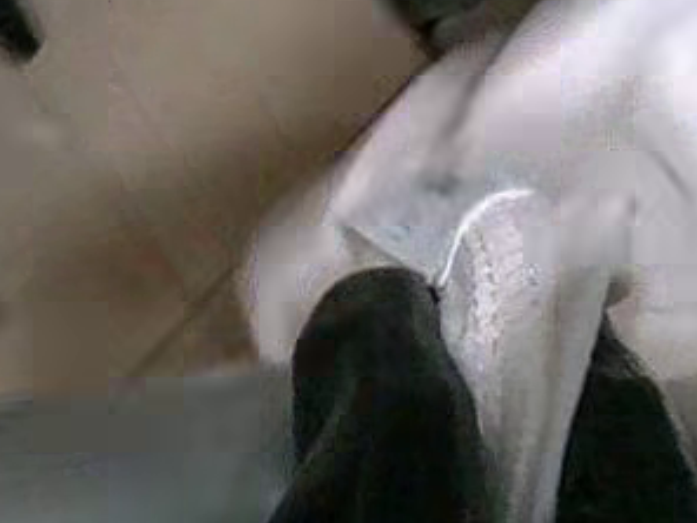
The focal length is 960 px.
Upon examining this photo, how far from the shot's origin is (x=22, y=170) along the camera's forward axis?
0.971 meters

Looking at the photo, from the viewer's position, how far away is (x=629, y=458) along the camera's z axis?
6.5 centimetres

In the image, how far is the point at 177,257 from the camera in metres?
0.867

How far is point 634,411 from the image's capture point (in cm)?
6.8

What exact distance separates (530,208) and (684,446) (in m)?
0.027

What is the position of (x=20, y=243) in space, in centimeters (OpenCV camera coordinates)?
(-32.3, -1.7, 96.1)

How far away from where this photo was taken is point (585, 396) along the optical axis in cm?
7.0

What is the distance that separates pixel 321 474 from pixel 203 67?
83.6 cm

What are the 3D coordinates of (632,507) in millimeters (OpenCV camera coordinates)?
(19, 17, 63)

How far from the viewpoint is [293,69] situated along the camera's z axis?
826mm

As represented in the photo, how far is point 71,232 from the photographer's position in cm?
93.1

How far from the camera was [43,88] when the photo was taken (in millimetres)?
968

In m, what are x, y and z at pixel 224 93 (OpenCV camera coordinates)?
(-0.110, -0.150, 0.858)

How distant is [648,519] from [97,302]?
88.2 centimetres

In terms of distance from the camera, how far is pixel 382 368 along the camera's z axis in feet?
0.244
